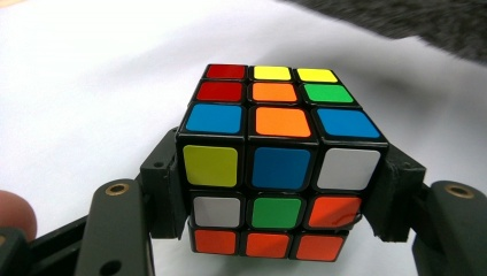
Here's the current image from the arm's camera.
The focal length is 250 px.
The true width of the colour puzzle cube is 49 millimetres.
Looking at the speckled grey cloth and the colour puzzle cube, the one further back is the speckled grey cloth.
